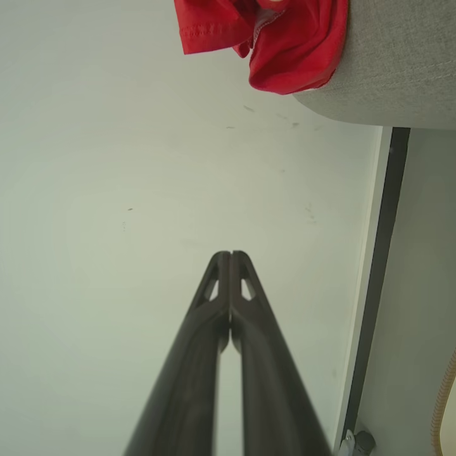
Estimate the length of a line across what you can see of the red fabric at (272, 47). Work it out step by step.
Physical size ~ 12.2 cm
Endpoints: (183, 47), (342, 47)
Size in pixels = 342 - 183 = 159 px
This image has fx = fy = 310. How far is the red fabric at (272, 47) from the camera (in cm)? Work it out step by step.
Depth = focal length * physical size / size in pixels = 310 * 12.2 / 159 = 23.8 cm
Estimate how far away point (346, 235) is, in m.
0.71
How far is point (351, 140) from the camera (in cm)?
61.8
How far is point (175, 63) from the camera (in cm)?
52.4
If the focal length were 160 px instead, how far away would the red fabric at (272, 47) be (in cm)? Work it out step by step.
Depth = focal length * physical size / size in pixels = 160 * 12.2 / 159 = 12.3 cm
